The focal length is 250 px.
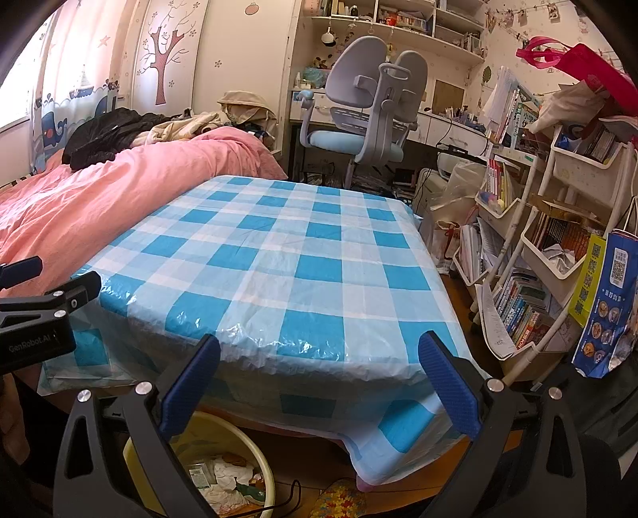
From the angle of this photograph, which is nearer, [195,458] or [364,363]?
[364,363]

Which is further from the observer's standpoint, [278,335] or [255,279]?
[255,279]

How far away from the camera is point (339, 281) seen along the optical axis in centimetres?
28.7

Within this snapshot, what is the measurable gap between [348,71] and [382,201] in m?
0.563

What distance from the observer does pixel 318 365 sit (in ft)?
0.624

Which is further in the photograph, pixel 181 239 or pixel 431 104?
pixel 431 104

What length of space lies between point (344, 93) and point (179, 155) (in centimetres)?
60.9

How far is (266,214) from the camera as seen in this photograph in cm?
43.2

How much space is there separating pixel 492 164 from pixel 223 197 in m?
1.029

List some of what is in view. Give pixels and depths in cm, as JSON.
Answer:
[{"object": "checked desk", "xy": [279, 255], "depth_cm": 32.1}]

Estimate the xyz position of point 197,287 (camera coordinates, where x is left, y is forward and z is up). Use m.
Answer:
(0.131, 0.245, -0.020)

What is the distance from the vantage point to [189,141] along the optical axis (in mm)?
730

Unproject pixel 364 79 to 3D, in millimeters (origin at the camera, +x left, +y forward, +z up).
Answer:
(-154, 632, 633)

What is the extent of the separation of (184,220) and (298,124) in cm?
136.1

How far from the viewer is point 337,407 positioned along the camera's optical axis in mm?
218

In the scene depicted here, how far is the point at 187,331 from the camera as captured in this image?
19.6cm

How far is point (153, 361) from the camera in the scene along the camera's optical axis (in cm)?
23.2

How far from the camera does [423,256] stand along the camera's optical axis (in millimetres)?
361
